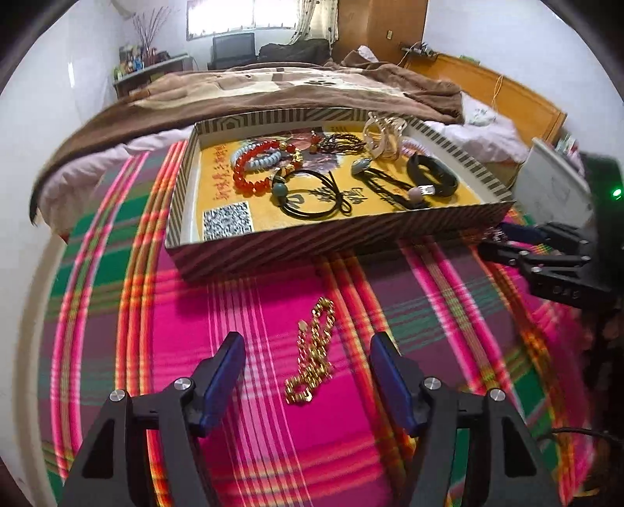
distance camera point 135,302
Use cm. Approximately 13.1 cm
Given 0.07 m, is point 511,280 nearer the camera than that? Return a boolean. False
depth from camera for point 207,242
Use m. Approximately 0.118 m
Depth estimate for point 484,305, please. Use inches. Approximately 5.7 in
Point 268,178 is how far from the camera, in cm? Approximately 19.4 cm
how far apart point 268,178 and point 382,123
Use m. Approximately 0.154 m
